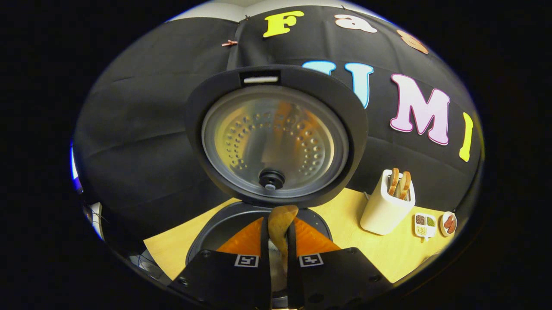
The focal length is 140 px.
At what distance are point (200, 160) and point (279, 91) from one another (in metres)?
0.139

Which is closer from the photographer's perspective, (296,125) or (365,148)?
(296,125)

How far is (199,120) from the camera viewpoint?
12.7 centimetres

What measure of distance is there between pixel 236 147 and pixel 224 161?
0.107ft

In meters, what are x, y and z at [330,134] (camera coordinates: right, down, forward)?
(0.052, -0.026, 0.127)

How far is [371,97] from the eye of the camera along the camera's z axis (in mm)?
441

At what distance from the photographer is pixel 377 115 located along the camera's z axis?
1.497 ft

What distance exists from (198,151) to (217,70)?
2.368 ft

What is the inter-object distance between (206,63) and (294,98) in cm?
83.8

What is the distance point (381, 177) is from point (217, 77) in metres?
0.501

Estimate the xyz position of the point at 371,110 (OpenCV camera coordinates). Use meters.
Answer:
(0.406, -0.236, 0.466)

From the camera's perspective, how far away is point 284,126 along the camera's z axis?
0.132 metres

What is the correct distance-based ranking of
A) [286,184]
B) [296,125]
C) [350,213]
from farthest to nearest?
[350,213] > [286,184] > [296,125]

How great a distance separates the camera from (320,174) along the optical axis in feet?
0.557

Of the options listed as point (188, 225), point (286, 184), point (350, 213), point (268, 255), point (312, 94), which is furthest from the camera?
point (350, 213)

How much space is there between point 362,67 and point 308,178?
0.626 metres

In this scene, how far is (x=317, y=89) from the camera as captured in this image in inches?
3.57

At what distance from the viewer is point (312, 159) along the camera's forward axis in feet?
0.513

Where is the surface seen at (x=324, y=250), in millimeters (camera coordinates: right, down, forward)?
(31, 67, 67)

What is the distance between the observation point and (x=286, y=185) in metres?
0.199

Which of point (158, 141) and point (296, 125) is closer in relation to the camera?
point (296, 125)

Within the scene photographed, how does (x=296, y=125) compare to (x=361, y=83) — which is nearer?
(x=296, y=125)

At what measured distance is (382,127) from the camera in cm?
46.5
